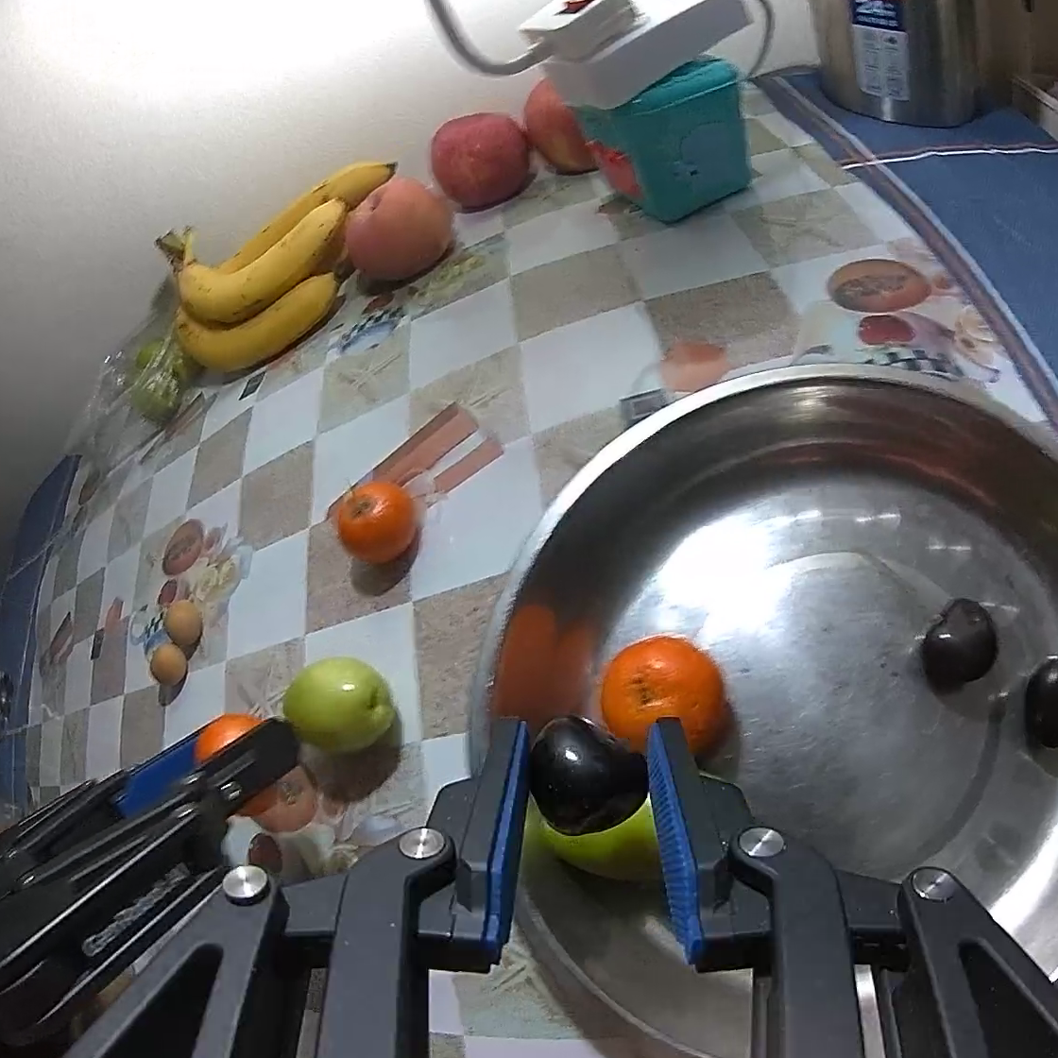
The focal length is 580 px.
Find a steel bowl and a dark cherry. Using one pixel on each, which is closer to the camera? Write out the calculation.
Steel bowl: pixel (797, 519), depth ~ 20.3 cm
Dark cherry: pixel (587, 778), depth ~ 11.7 cm
Comparison: 11.7 < 20.3
Answer: dark cherry
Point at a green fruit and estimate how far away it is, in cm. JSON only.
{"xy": [335, 706], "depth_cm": 20.6}
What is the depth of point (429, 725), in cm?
22.6
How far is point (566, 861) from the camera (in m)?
0.170
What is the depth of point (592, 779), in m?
0.117
